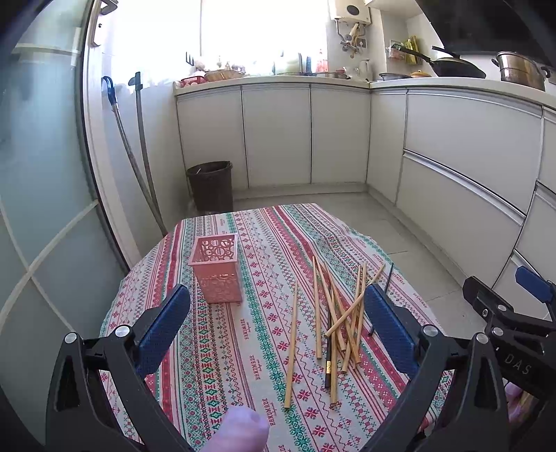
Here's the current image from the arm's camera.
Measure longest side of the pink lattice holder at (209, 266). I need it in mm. 120 mm
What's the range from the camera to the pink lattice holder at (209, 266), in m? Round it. 0.31 m
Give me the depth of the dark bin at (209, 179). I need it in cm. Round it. 102 cm
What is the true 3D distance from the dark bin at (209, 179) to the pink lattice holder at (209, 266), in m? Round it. 0.80 m
